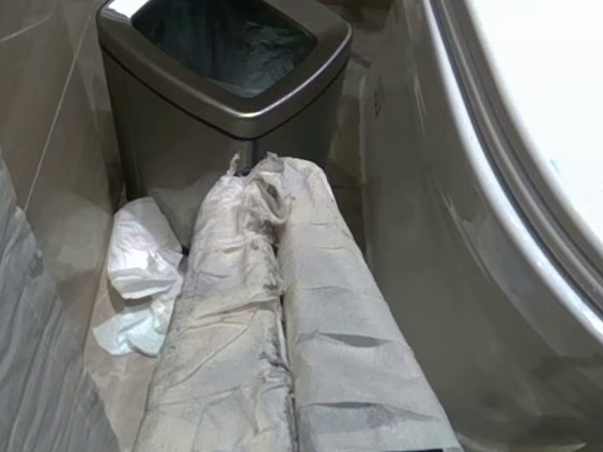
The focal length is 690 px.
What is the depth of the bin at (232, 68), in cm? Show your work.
Real size ≈ 26.3 cm
Opposite edges: (119, 136), (330, 10)
Apparent size = sqrt((330 - 119)^2 + (136 - 10)^2) = 246 px
Depth = focal length * real size / apparent size = 690 * 26.3 / 246 = 73.8 cm
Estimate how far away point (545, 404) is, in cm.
50.5
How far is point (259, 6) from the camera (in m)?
0.724
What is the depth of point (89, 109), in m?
0.754
